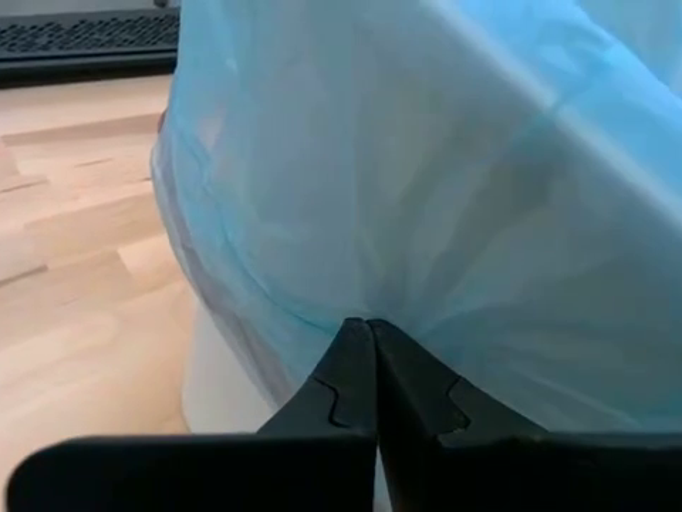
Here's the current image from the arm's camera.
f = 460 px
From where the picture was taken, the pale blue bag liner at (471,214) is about 10.9 centimeters away.
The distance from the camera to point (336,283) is 12.6 centimeters.
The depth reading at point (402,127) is 11.0 centimeters.
